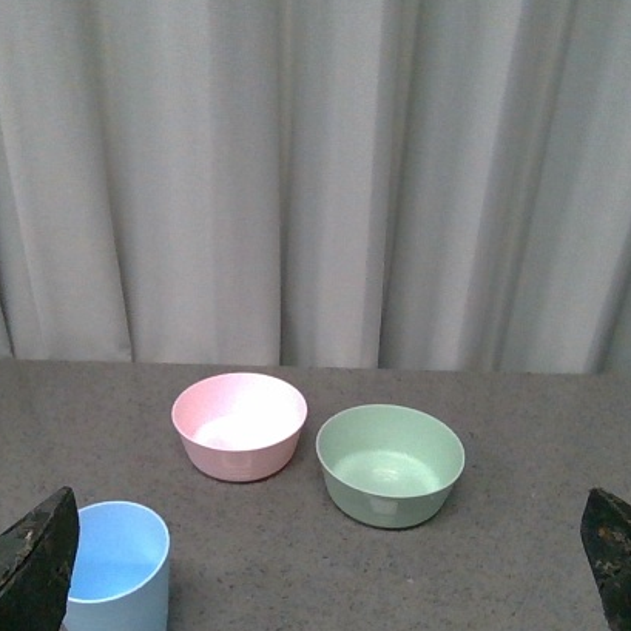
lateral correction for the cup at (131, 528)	left
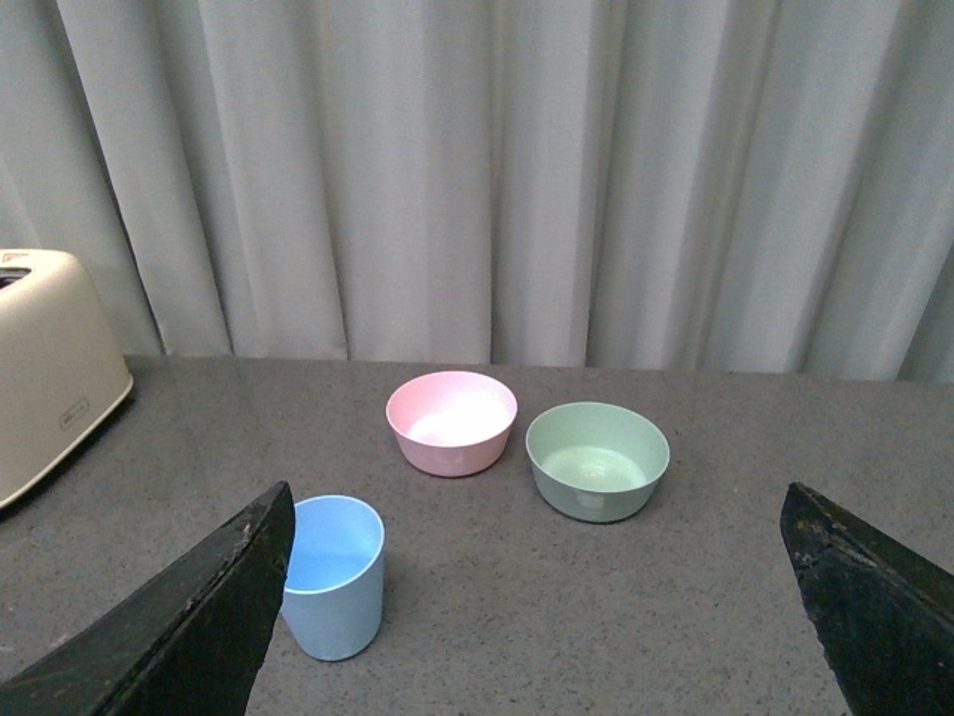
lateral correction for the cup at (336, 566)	left
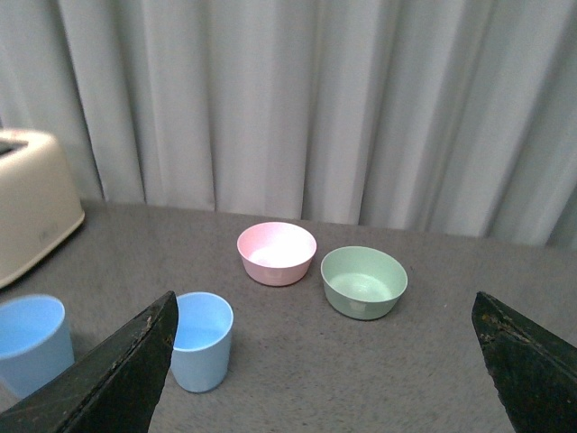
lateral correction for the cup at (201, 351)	left
